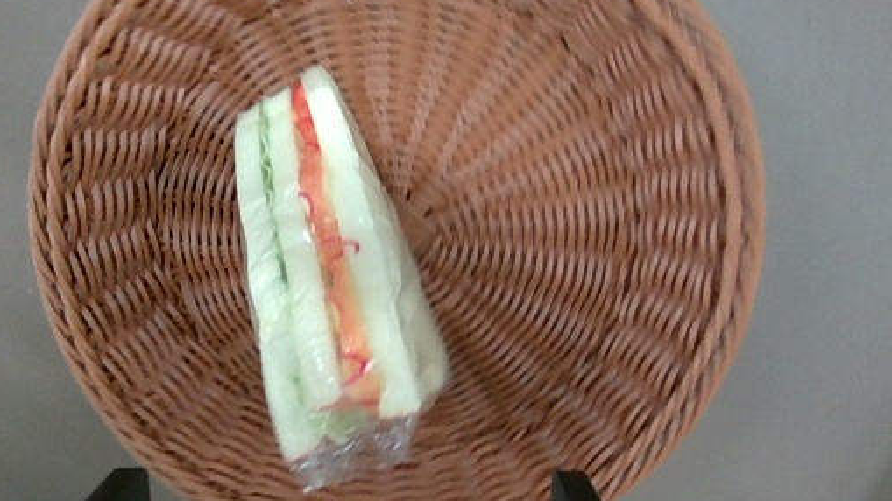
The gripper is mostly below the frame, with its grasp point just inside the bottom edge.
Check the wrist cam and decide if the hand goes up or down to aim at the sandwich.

Up, in the camera frame.

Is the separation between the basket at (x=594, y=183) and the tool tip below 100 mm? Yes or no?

no

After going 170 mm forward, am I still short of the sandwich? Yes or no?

no

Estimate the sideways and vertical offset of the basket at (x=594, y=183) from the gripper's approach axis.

Go 96 mm right and 64 mm up.

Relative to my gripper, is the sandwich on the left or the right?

I'm going with left.

